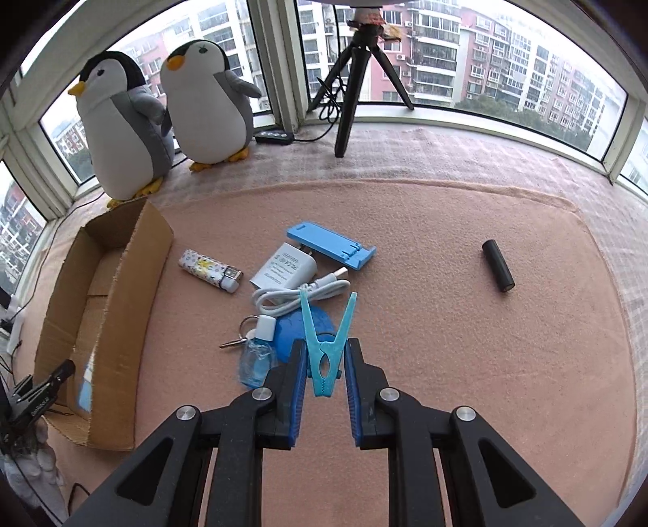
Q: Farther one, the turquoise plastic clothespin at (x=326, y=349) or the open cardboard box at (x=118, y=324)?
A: The open cardboard box.
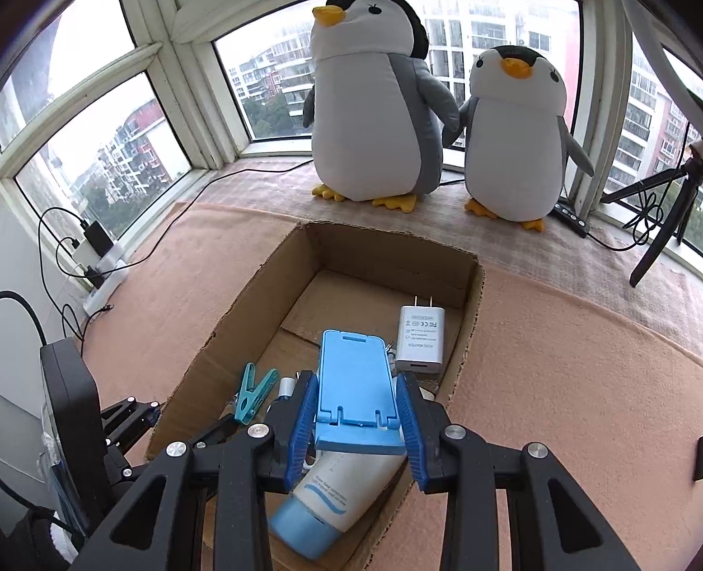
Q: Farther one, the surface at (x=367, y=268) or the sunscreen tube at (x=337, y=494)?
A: The surface at (x=367, y=268).
